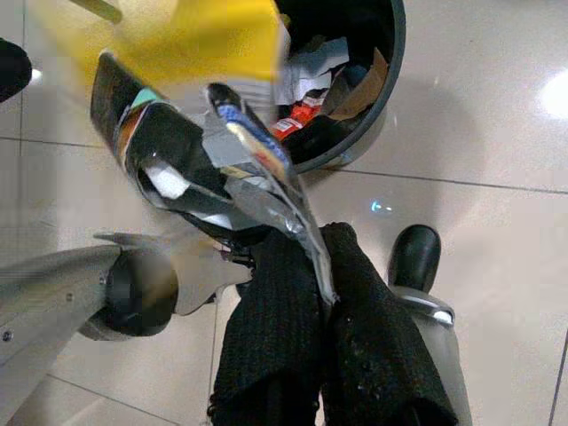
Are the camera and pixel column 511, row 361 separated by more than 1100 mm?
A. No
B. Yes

A.

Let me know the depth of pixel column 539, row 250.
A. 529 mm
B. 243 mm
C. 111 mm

A.

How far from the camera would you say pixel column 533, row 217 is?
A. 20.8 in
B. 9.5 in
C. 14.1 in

A.

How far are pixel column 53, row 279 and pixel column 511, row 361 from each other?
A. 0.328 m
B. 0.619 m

B.

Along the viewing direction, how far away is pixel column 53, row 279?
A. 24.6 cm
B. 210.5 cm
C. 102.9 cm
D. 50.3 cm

A.

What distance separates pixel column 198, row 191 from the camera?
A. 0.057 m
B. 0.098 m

B.

